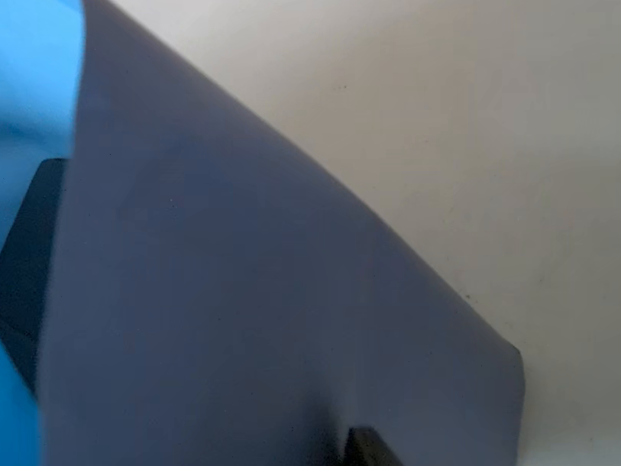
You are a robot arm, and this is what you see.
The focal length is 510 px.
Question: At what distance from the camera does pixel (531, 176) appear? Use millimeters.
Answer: 231 mm

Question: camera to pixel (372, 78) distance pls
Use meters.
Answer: 0.293 m

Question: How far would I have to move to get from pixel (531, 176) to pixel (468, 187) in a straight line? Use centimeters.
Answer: 2.4 cm

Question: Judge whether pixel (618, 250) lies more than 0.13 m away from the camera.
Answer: yes

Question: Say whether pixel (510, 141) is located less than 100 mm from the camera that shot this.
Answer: no

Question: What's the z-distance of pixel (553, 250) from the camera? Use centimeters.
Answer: 21.7 cm

